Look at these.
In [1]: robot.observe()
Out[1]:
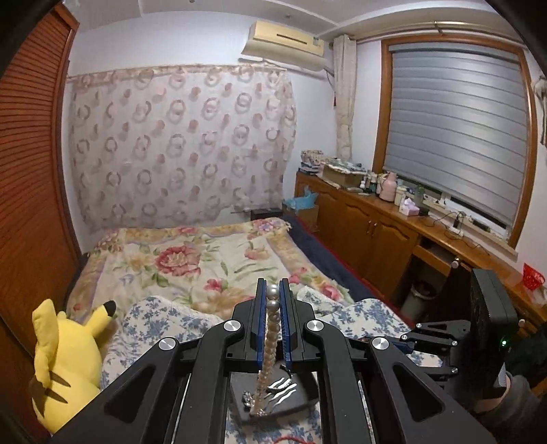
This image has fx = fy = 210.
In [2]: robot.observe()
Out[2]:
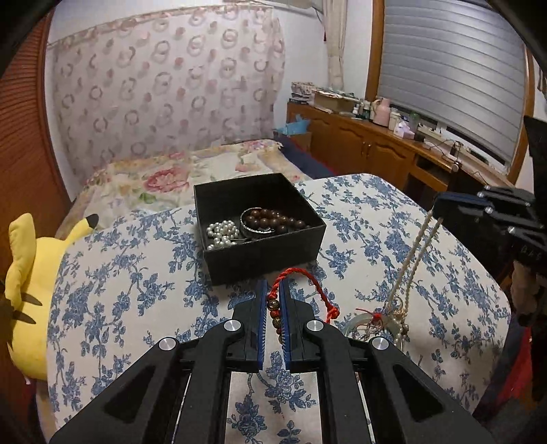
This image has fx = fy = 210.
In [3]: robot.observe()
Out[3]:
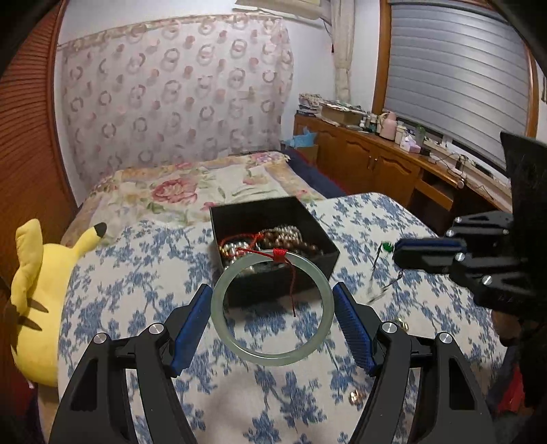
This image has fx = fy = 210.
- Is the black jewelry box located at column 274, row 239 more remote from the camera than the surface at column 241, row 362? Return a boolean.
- true
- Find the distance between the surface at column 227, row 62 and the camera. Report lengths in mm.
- 1447 mm
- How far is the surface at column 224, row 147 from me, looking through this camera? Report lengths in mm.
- 1981 mm
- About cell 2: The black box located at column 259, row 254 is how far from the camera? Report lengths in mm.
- 208 mm
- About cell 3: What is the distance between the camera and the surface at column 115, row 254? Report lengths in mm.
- 264 mm
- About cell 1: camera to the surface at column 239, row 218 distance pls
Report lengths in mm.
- 2271 mm
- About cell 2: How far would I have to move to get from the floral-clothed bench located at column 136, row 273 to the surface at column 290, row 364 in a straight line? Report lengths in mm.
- 232 mm
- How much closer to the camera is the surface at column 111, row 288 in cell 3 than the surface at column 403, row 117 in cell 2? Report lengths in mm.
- 1098 mm
